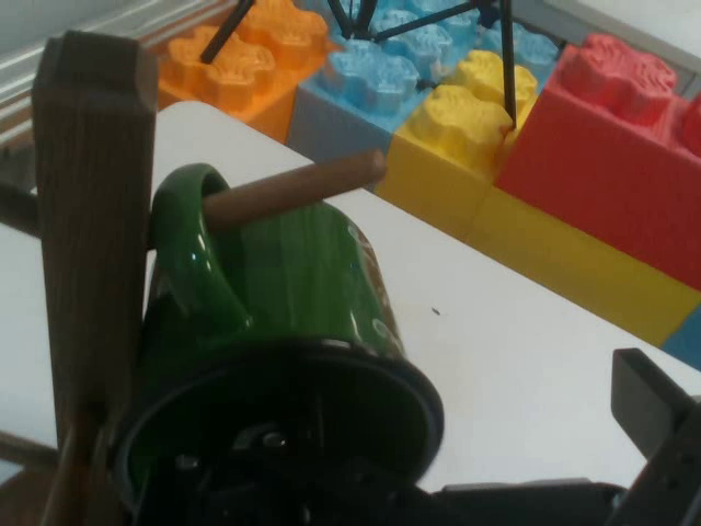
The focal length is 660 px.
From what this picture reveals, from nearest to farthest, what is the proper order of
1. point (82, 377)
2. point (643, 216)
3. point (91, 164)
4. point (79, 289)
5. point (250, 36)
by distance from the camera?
point (91, 164) < point (79, 289) < point (82, 377) < point (643, 216) < point (250, 36)

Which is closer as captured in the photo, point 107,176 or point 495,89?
point 107,176

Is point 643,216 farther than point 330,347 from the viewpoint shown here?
Yes

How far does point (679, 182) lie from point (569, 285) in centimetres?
21.0

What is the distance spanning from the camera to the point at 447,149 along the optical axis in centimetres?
91.8

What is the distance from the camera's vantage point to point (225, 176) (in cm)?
62.7

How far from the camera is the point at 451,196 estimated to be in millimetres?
937

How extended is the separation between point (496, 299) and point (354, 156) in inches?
18.86

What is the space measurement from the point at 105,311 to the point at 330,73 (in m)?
0.811

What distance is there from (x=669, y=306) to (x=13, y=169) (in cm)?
87.0

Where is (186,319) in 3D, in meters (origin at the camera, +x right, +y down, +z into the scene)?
(-0.041, 0.015, 0.167)

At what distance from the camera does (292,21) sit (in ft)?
3.211

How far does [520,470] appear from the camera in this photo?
499mm

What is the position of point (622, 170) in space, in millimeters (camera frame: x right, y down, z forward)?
(327, -111, 807)

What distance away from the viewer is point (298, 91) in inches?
36.92

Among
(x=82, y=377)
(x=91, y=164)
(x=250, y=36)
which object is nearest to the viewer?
(x=91, y=164)

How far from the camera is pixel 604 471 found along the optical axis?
0.519 m

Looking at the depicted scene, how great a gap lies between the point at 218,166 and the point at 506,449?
363mm

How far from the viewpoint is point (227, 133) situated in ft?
2.198

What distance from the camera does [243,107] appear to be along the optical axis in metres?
0.855

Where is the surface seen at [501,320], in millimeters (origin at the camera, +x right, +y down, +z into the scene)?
(135, 53, 600)

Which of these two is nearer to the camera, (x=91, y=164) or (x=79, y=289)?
(x=91, y=164)

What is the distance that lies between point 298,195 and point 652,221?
2.529 ft
